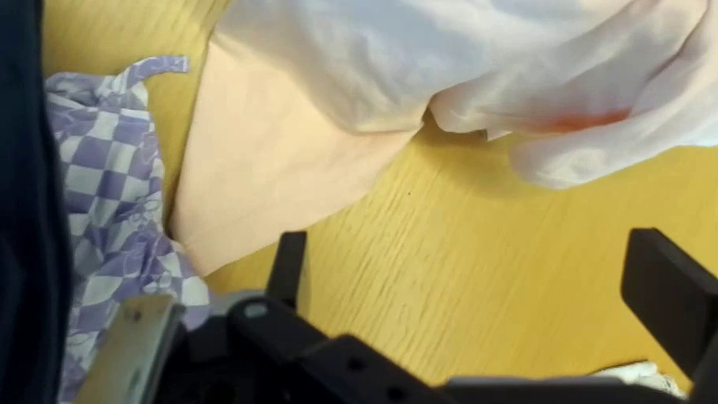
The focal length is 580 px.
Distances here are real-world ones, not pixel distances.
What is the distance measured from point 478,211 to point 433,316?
0.074 m

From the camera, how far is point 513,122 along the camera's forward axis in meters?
0.296

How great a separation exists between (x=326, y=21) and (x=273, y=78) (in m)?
0.078

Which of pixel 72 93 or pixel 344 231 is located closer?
pixel 72 93

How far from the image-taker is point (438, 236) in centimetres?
36.8

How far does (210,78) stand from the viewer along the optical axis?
310mm

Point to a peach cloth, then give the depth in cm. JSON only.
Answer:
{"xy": [476, 9], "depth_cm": 21.2}

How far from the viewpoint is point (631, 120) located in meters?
0.238

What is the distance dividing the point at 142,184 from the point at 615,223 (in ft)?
1.031

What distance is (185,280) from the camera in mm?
291

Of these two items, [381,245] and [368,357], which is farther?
[381,245]

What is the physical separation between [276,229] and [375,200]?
62mm

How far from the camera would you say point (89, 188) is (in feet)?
0.854

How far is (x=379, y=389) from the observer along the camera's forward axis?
8.3 centimetres

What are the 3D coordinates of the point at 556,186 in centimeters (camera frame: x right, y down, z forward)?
(10.3, -0.8, 30.1)

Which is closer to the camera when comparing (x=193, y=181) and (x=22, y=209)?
(x=22, y=209)

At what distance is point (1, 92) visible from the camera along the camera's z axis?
0.781 ft

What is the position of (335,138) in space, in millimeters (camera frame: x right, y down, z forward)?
(-14, -37, 336)
